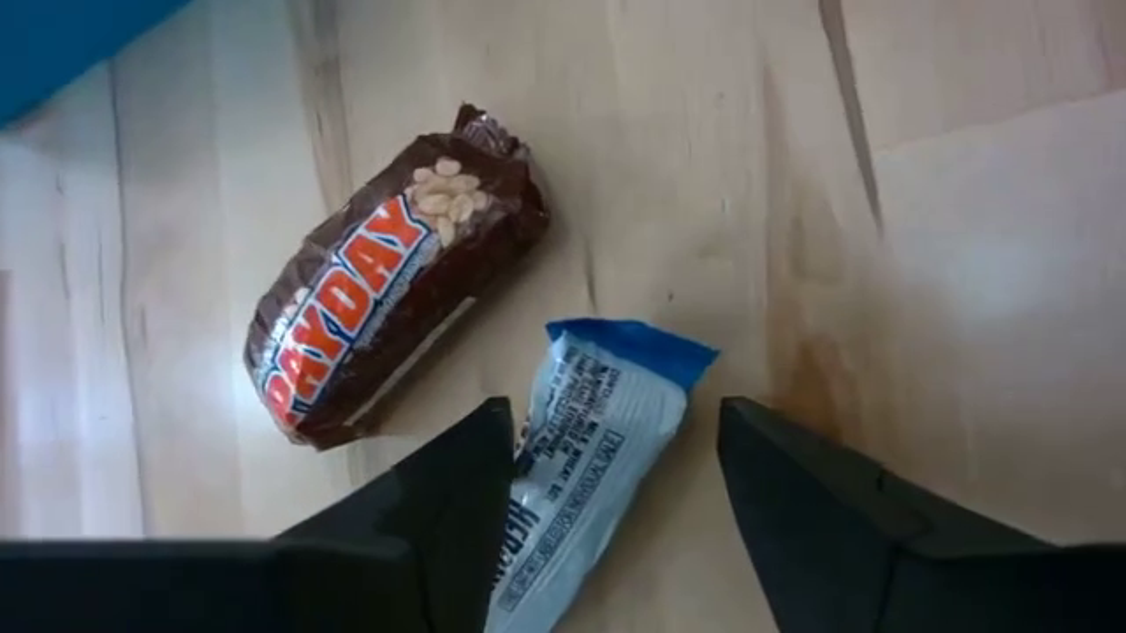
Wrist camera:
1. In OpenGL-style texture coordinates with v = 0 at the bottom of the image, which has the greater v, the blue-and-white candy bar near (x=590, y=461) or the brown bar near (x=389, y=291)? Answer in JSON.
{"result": "the brown bar"}
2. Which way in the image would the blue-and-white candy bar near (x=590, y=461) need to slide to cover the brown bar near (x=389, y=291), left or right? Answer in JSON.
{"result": "left"}
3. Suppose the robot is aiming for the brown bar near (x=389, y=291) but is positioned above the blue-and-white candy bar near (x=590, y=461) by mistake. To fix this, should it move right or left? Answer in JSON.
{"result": "left"}
